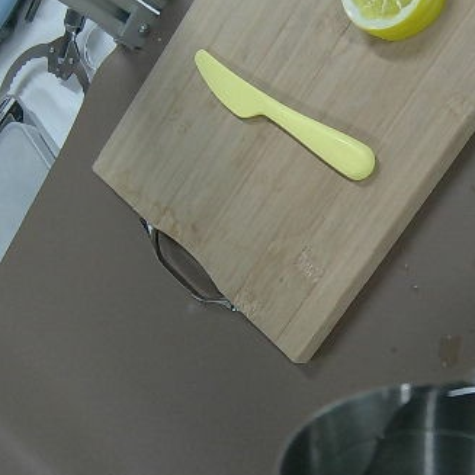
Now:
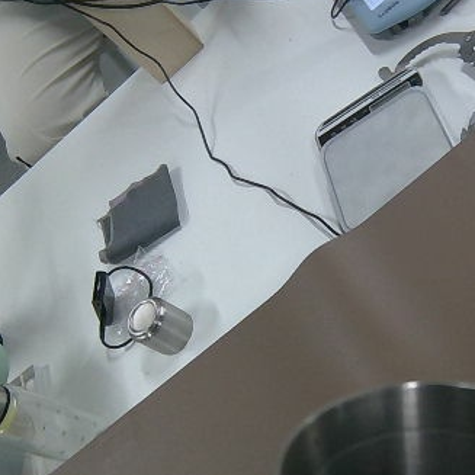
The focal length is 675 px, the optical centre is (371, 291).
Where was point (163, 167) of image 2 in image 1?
out of view
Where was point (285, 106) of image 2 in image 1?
out of view
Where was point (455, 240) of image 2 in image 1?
[53, 308]
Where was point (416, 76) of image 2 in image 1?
[15, 105]
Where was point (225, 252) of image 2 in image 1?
out of view
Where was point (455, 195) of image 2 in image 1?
[42, 260]
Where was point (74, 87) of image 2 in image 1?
out of view
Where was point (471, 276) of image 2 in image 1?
[73, 343]
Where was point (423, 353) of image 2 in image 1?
[54, 432]
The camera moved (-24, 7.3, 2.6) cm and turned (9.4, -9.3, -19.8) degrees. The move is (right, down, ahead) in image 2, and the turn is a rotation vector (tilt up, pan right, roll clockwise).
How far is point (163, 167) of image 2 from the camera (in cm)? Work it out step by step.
Match in image 1: out of view, so can't triangulate
Depth ~ 94.5 cm
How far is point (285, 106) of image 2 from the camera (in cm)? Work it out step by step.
Match in image 1: out of view, so can't triangulate
Depth ~ 89.6 cm
